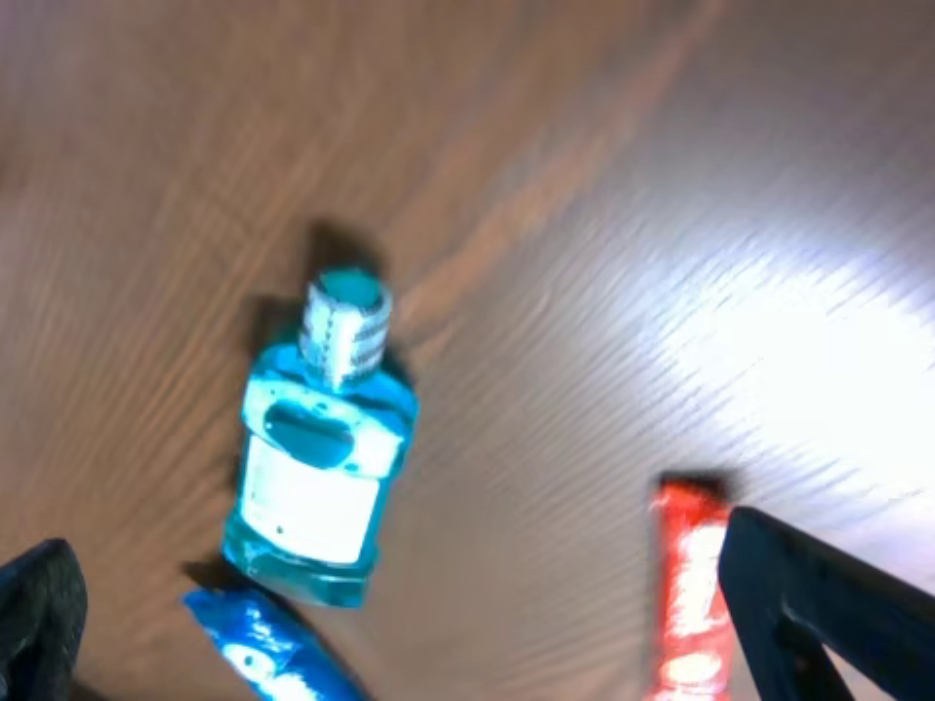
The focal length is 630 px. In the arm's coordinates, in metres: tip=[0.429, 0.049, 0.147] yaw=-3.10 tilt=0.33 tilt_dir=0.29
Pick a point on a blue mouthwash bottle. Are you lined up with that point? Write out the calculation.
Blue mouthwash bottle: pixel (316, 458)
Going straight down, the gripper lands at: (525, 243)
Gap right in the picture: about -0.070 m
Gap up in the picture: about -0.089 m
Picture right, in the arm's axes = (cos(yaw), sin(yaw)) = (cos(-3.10), sin(-3.10)) = (-0.999, -0.042)
Picture up, in the arm's axes = (-sin(yaw), cos(yaw)) = (0.042, -0.999)
Move = gap right * picture right + gap up * picture up = -0.070 * (-0.999, -0.042) + (-0.089) * (0.042, -0.999) = (0.066, 0.092) m
Goal = tip + move = (0.429, 0.049) + (0.066, 0.092) = (0.495, 0.141) m
Distance to move = sqrt(0.066^2 + 0.092^2) = 0.113 m
Lined up (within 0.02 m)? 0.113 >= 0.02, so no
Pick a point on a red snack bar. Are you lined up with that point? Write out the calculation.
Red snack bar: pixel (686, 587)
Going straight down, the gripper lands at: (525, 243)
Gap right in the picture: about 0.085 m
Gap up in the picture: about -0.142 m
Picture right, in the arm's axes = (cos(yaw), sin(yaw)) = (cos(-3.10), sin(-3.10)) = (-0.999, -0.042)
Picture up, in the arm's axes = (-sin(yaw), cos(yaw)) = (0.042, -0.999)
Move = gap right * picture right + gap up * picture up = 0.085 * (-0.999, -0.042) + (-0.142) * (0.042, -0.999) = (-0.091, 0.138) m
Goal = tip + move = (0.429, 0.049) + (-0.091, 0.138) = (0.338, 0.187) m
Distance to move = sqrt((-0.091)^2 + 0.138^2) = 0.165 m
Lined up (within 0.02 m)? 0.165 >= 0.02, so no
